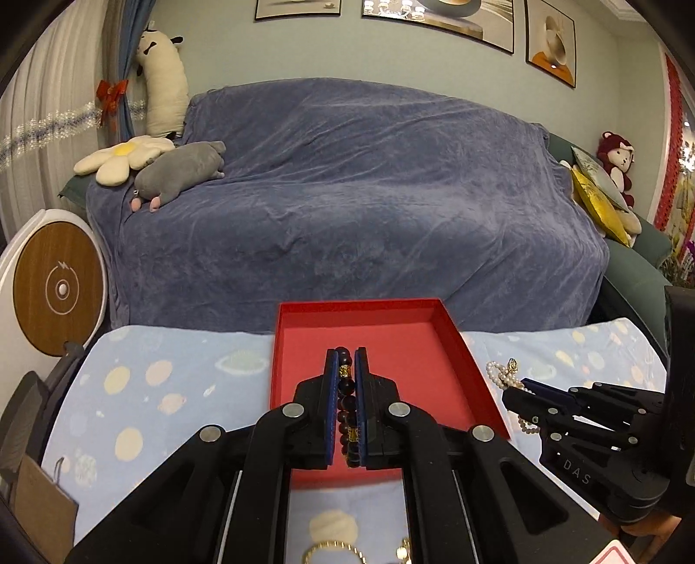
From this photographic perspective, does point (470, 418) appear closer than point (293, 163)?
Yes

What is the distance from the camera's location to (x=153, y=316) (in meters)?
0.838

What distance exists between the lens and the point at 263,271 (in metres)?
0.799

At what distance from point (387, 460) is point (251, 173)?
1180mm

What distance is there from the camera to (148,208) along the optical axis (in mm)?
752

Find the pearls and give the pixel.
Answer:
(504, 375)

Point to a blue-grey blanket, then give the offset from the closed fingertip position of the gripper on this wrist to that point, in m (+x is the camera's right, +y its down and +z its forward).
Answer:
(348,195), offset (-0.004, -0.356, 0.733)

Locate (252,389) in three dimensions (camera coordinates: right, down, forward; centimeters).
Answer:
(-12.1, 12.1, 30.5)

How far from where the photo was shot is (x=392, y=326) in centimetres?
41.0

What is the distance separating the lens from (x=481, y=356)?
36.6cm

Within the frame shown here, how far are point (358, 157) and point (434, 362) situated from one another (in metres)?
0.916

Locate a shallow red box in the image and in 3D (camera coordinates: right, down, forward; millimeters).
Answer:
(391, 339), at (62, 70, 391)

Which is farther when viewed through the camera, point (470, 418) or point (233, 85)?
point (233, 85)

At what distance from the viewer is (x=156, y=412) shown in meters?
0.251

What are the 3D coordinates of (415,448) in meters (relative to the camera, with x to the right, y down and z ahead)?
(0.017, 0.041, 0.060)

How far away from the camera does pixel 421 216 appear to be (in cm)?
79.4

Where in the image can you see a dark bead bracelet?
[346, 404]

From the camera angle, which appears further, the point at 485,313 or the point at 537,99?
the point at 537,99

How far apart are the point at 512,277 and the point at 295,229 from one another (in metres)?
0.741

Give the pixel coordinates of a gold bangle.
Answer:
[332,553]

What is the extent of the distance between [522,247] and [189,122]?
1.670 m

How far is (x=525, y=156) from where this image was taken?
3.539 ft
